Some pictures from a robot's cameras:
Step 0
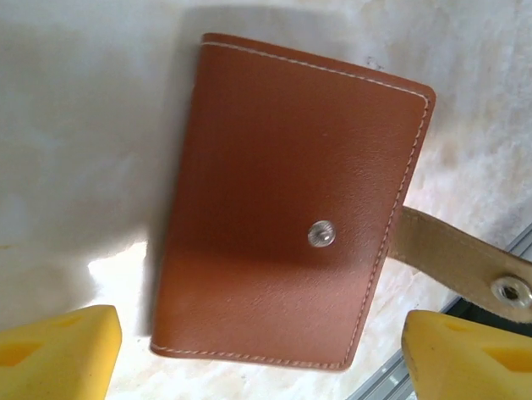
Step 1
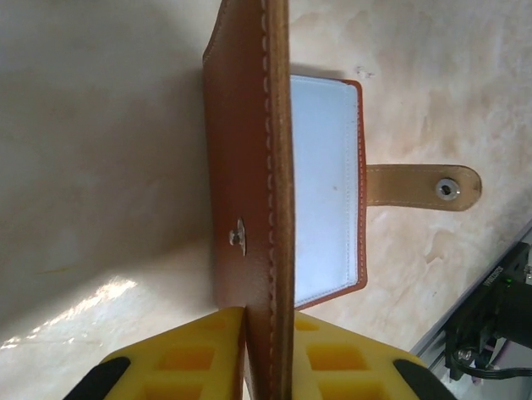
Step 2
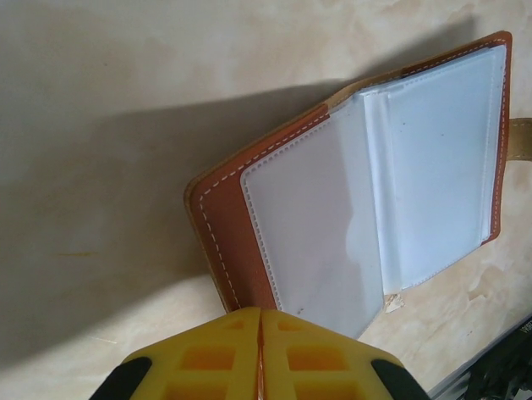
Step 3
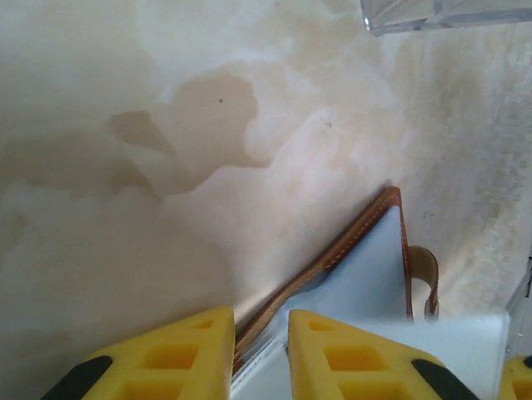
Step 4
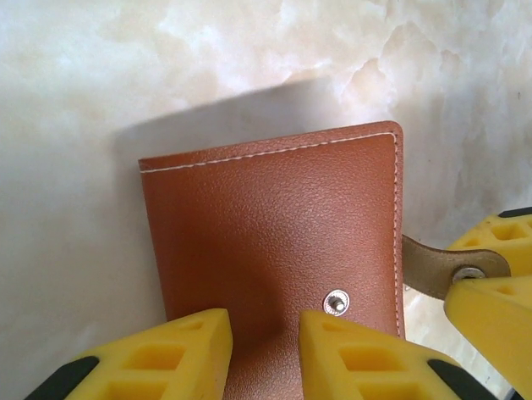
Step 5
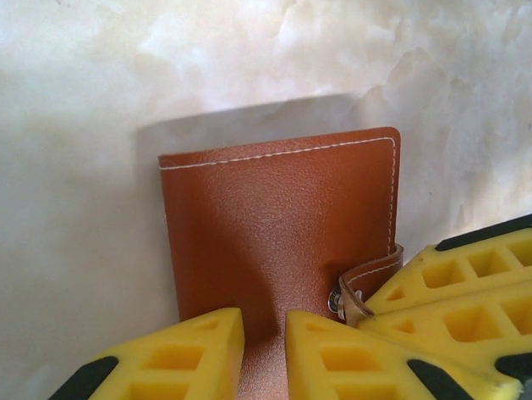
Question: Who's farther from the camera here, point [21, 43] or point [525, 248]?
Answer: Point [525, 248]

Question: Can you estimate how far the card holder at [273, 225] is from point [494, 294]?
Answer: 2.3 inches

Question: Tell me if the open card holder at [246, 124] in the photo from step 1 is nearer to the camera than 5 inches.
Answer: Yep

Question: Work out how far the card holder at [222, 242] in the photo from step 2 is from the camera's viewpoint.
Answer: 3.5 inches

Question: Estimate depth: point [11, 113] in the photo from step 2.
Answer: 2.8 inches

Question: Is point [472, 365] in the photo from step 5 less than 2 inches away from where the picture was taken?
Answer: Nope

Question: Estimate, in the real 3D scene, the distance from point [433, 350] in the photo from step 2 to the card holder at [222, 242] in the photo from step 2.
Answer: 8.3 inches

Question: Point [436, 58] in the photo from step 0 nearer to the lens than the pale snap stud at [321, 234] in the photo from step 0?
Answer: Nope

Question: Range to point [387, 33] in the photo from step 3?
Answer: 5.1 inches

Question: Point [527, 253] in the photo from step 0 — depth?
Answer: 19.7 inches

